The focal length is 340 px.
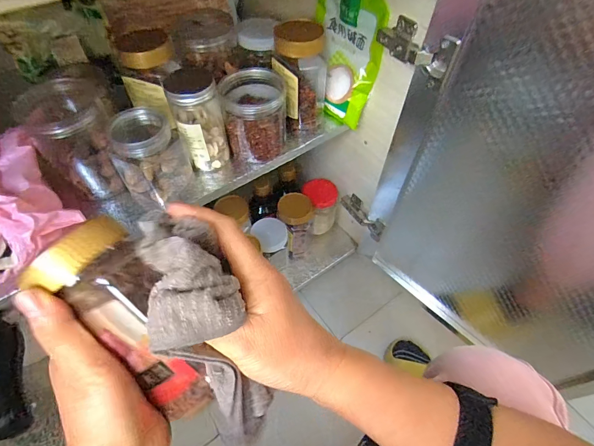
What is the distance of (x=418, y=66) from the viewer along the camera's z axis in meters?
0.417

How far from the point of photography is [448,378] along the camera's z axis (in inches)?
12.06

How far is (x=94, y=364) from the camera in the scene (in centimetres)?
19.7

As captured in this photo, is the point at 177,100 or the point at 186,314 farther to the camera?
the point at 177,100

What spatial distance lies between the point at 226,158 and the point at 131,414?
0.345 m

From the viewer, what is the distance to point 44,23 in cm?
47.8

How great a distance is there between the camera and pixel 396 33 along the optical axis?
0.421 meters

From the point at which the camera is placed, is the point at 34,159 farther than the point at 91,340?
Yes

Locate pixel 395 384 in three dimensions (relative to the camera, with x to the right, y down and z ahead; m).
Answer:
(0.062, 0.102, 0.219)

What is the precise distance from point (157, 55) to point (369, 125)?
0.315 m

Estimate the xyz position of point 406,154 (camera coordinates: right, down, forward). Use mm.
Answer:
(164, -102, 516)

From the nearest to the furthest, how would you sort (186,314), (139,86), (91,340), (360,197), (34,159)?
(186,314) < (91,340) < (34,159) < (139,86) < (360,197)

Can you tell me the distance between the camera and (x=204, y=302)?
179 millimetres

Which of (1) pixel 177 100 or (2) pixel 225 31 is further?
(2) pixel 225 31

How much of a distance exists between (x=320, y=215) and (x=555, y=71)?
44.7cm

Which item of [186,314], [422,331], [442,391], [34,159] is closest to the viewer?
[186,314]

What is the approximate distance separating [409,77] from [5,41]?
1.777 ft

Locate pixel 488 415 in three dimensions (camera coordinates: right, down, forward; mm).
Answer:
(122, 123, 220)

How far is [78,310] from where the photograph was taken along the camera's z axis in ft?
0.662

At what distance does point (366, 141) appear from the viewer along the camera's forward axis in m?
0.569

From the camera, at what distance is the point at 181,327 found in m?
0.177

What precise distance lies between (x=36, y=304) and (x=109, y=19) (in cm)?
52.0

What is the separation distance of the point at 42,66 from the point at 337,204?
0.543 m
